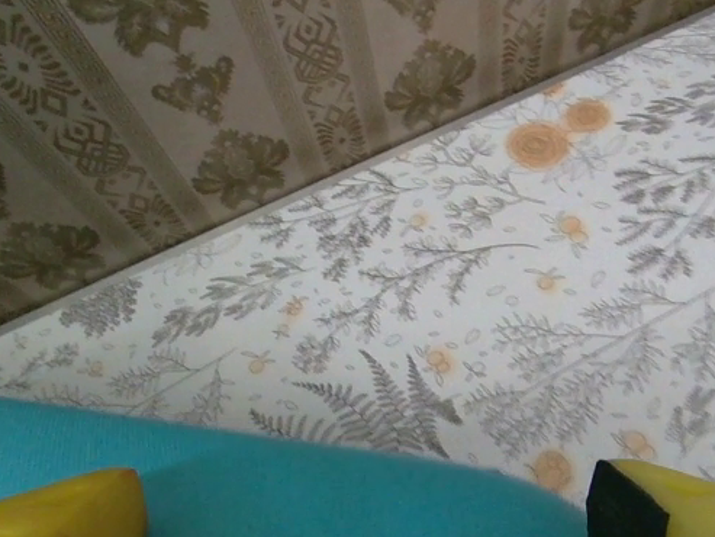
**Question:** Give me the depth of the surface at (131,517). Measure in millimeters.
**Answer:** ~89 millimeters.

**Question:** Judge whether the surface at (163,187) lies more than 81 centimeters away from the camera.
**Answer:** No.

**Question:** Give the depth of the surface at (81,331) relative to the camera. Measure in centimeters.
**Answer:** ~37.2 centimeters.

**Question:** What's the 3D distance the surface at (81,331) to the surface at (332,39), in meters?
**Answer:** ~0.246 meters.

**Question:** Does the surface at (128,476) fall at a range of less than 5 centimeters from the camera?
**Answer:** No.

